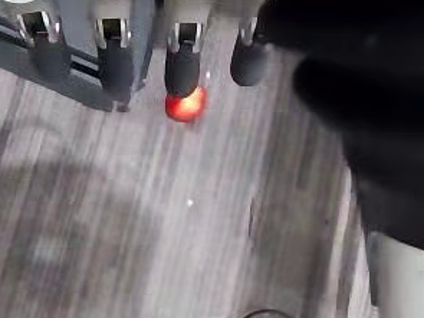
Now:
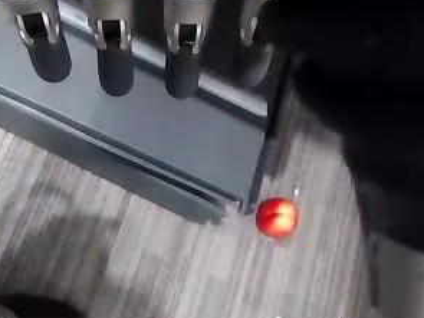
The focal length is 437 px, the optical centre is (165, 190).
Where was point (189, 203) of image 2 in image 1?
[82, 84]
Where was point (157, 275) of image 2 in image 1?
[60, 164]
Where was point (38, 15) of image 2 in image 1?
on the gripper
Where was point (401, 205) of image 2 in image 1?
on the gripper
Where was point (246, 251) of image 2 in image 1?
[155, 136]
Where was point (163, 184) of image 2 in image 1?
hidden
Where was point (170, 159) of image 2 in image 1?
hidden
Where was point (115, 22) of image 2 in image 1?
on the gripper
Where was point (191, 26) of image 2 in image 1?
on the gripper
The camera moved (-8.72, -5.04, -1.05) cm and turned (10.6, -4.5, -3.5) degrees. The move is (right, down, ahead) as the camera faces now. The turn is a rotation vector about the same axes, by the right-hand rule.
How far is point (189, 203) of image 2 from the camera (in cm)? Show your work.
Match in image 1: (82, 84)
Lens distortion: small
With the camera's turn undone = (82, 84) rotated by (-10.6, 4.5, 3.5) degrees = (123, 164)
Shift in x = 123 - 189 = -66 px
Pixels from centre = 123 - 165 = -42 px
Depth = (focal length * move right - pixels from centre * move ahead) / shift = (437 * (-8.72) - (-42) * (-1.05)) / (-66) = (-3810.64 - 44.1) / (-66) = -3854.74 / (-66) = 58.4 cm
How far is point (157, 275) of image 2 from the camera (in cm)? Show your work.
Match in image 1: (60, 164)
Lens distortion: small
With the camera's turn undone = (60, 164) rotated by (-10.6, 4.5, 3.5) degrees = (95, 240)
Shift in x = 95 - 157 = -62 px
Pixels from centre = 95 - 165 = -70 px
Depth = (focal length * move right - pixels from centre * move ahead) / shift = (437 * (-8.72) - (-70) * (-1.05)) / (-62) = (-3810.64 - 73.5) / (-62) = -3884.14 / (-62) = 62.6 cm
